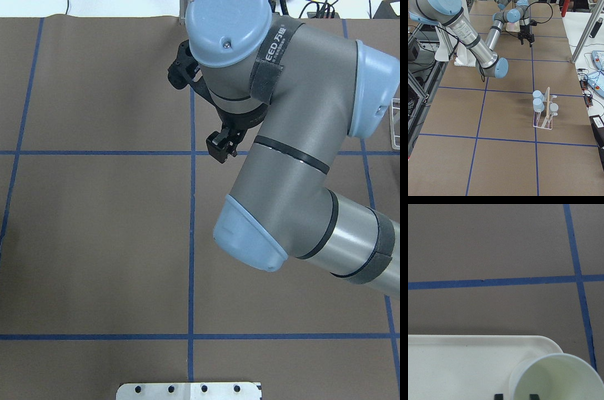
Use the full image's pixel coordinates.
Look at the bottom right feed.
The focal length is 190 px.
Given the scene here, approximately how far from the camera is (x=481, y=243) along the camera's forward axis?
0.261 meters

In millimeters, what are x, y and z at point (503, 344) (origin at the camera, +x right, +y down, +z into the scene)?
(-3, 51, 231)

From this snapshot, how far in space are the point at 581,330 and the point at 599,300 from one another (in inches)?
2.00

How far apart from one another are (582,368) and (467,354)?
0.127m

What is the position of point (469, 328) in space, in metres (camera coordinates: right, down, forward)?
(-0.045, 0.032, 0.233)

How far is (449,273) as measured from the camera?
0.246 meters

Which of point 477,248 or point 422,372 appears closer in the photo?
point 422,372

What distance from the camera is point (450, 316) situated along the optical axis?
23.4cm

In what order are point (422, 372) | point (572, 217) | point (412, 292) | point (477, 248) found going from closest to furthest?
point (422, 372)
point (412, 292)
point (477, 248)
point (572, 217)

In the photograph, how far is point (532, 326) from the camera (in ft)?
0.794

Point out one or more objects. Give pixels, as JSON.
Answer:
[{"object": "IKEA cup", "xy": [560, 380]}]

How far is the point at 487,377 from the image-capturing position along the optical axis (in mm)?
221

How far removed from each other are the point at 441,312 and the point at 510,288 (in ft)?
0.304

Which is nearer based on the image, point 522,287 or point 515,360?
point 515,360

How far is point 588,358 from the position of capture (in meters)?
0.240

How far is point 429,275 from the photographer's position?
0.243 meters

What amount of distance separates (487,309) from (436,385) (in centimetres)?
10.5

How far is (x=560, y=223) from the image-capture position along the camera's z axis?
11.10 inches
